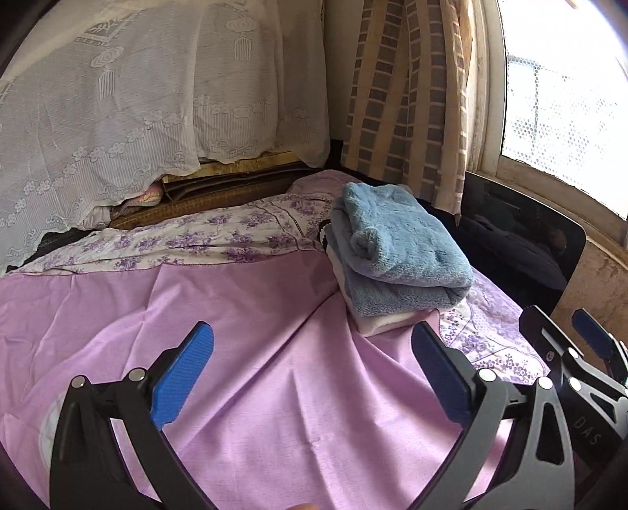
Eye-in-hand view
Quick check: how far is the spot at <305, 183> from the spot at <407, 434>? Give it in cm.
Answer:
I'd say 61.1 centimeters.
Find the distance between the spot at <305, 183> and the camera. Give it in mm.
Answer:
That's 644 millimeters.
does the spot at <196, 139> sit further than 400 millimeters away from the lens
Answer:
Yes
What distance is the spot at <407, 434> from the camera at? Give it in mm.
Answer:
It's about 171 millimeters away.
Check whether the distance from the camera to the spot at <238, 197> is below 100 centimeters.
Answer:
Yes
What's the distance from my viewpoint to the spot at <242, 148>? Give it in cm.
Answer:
I'd estimate 59.7 centimeters.
